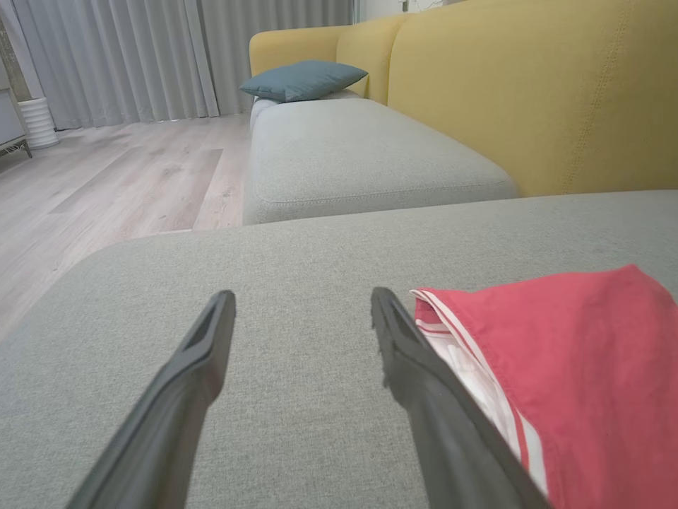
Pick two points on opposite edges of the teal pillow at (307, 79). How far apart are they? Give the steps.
True size ≈ 63.5 cm
Endpoints: (242, 89), (366, 72)
Size in pixels = √((366 − 242)² + (89 − 72)²) = 125 px
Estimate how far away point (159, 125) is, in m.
3.296
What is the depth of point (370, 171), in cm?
69.4
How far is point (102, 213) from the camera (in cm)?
152.0
